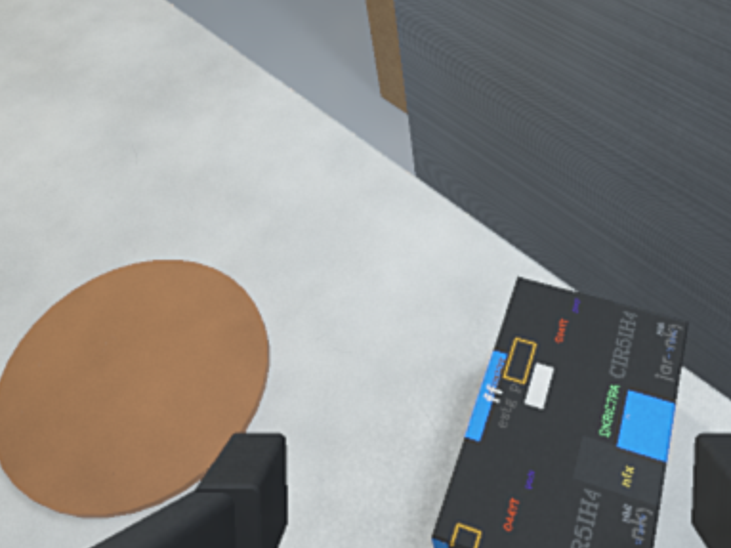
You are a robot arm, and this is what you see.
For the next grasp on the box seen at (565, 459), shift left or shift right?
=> Right.
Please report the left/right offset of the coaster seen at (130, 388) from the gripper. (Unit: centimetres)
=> Left: 11.6 cm.
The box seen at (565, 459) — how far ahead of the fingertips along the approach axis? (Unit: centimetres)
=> 3.5 cm.
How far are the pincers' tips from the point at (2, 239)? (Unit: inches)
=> 9.7 in.
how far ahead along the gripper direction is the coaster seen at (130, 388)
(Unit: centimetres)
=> 10.2 cm.
